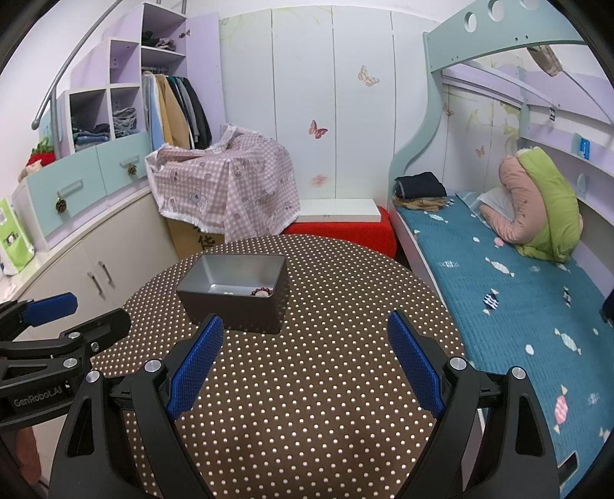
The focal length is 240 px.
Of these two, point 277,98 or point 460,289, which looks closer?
point 460,289

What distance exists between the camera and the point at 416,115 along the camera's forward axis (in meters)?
1.28

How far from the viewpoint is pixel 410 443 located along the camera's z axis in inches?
6.51

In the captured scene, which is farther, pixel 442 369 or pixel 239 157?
pixel 239 157

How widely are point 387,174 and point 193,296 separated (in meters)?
1.60

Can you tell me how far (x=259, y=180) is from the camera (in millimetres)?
1104

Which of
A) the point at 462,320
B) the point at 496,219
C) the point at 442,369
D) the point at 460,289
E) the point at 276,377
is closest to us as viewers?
the point at 442,369

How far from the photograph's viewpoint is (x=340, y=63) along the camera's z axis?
1.17 m

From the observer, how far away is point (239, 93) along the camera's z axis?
1334mm

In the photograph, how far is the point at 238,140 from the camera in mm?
1389

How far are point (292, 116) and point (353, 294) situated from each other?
145.7cm

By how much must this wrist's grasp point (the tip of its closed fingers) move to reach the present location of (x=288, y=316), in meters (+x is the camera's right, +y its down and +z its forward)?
(-0.022, 0.052, 0.211)

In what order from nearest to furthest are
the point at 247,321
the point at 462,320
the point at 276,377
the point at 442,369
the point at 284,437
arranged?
the point at 442,369 < the point at 284,437 < the point at 276,377 < the point at 247,321 < the point at 462,320

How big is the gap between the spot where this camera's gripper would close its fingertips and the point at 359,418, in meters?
0.16

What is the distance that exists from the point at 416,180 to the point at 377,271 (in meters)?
1.23

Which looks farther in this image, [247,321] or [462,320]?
[462,320]

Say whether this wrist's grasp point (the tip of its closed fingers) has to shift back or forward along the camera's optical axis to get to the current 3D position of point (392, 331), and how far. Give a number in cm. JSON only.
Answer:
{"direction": "back", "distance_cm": 2.6}

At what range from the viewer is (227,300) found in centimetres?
28.8

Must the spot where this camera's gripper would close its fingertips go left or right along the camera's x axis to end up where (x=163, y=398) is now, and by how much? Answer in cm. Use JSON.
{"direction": "left", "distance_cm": 4.5}

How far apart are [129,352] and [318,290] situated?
33.1 centimetres

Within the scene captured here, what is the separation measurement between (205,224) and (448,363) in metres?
1.04

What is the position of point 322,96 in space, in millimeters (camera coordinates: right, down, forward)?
(135, -1054, 1319)

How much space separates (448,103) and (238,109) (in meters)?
1.49

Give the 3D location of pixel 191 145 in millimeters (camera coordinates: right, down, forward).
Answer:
(-681, -681, 1236)

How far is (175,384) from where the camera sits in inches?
2.40

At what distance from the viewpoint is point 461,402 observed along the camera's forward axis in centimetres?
4.8

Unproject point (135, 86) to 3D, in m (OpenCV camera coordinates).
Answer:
(-0.887, -0.901, 0.773)
